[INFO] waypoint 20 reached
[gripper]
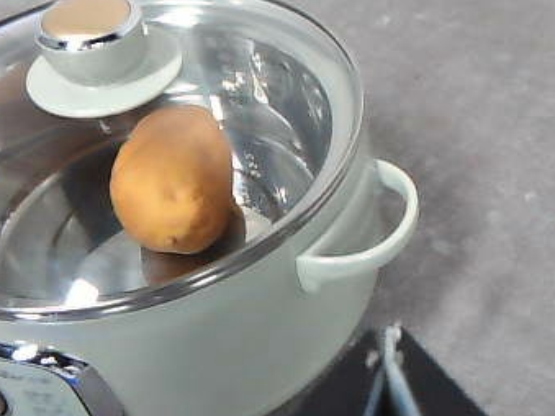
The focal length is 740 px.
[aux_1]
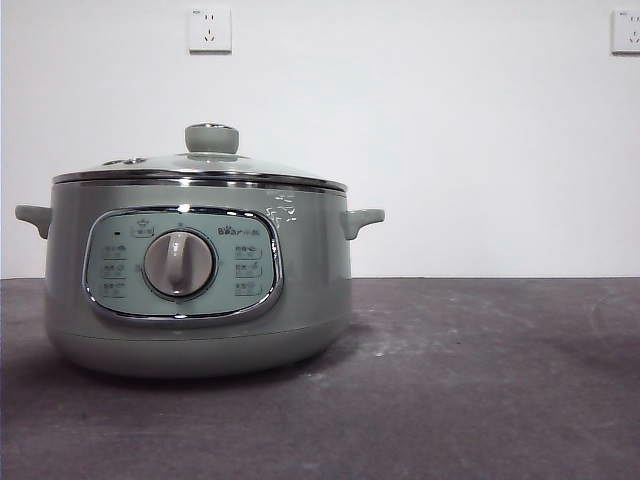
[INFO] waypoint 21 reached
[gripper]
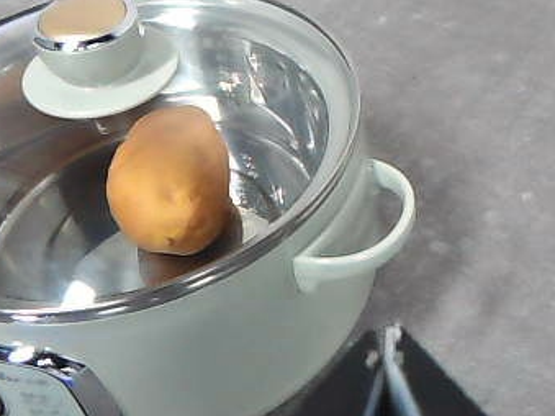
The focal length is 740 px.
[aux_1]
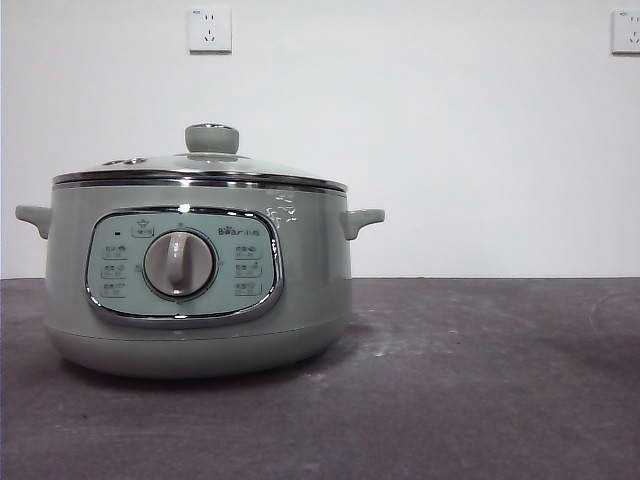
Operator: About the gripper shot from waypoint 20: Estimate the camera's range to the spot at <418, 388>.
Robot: 10.2 cm
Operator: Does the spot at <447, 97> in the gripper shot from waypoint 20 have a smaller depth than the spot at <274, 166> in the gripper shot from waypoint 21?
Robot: no
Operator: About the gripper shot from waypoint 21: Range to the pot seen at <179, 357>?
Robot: 32.4 cm
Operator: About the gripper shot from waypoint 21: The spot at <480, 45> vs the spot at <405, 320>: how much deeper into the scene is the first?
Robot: 17.5 cm
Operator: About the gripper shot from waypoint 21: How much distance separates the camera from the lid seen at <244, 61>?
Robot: 44.4 cm
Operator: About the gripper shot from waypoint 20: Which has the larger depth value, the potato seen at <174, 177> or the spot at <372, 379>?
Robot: the potato seen at <174, 177>
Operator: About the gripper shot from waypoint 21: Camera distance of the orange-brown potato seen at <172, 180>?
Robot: 39.4 cm
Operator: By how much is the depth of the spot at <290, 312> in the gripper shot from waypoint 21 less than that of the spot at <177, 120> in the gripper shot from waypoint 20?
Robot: 7.6 cm
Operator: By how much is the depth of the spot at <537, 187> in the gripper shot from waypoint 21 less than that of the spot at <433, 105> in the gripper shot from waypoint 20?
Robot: 7.4 cm
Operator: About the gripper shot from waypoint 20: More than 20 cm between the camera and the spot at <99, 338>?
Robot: yes
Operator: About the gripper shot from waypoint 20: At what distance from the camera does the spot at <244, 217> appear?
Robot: 45.9 cm
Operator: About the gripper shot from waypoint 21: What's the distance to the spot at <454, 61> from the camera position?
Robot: 59.8 cm
